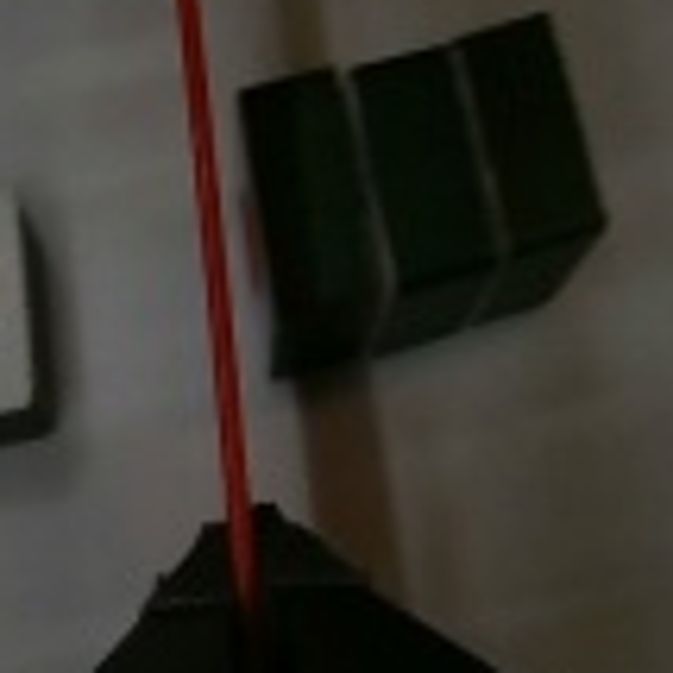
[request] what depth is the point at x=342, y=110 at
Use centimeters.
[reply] about 18.9 cm
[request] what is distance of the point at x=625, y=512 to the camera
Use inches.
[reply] about 8.3 in
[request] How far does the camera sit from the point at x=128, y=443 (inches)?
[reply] about 8.1 in
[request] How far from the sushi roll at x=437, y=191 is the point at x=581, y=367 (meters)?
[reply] about 0.053 m
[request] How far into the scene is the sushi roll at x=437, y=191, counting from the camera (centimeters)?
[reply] about 18.7 cm
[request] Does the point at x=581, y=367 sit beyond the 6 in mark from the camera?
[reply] yep
